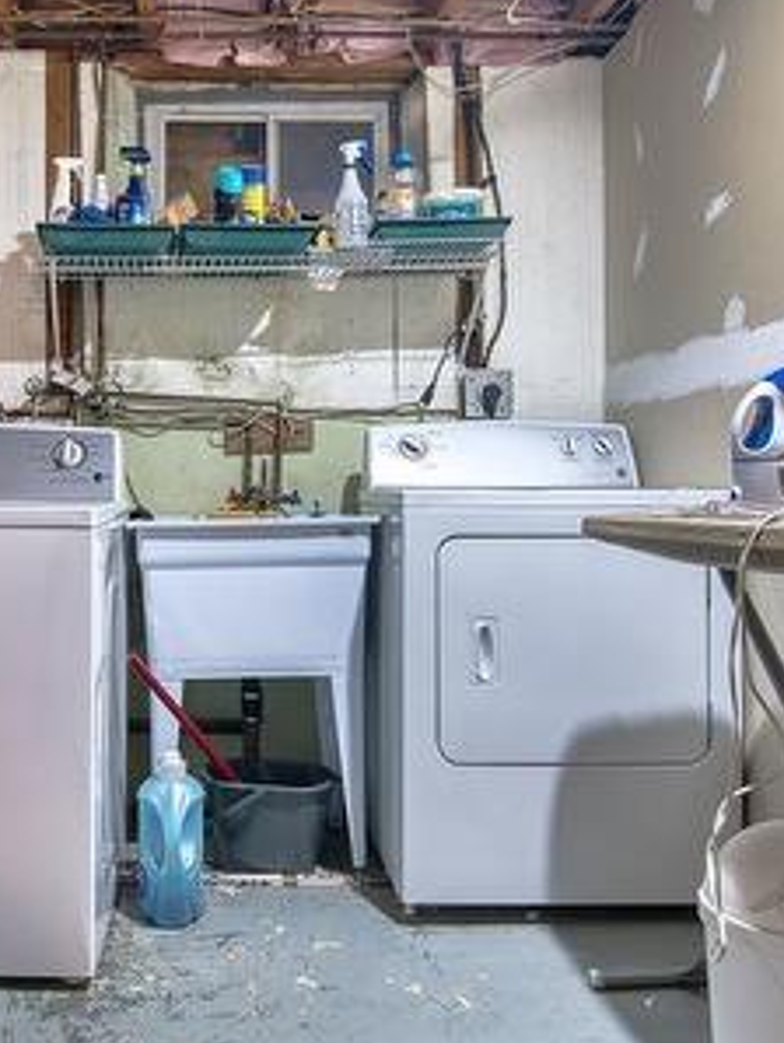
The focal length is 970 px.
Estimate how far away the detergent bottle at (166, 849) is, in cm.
207.2
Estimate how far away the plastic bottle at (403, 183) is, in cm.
258.2
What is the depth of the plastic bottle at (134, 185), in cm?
253.1
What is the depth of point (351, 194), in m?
2.570
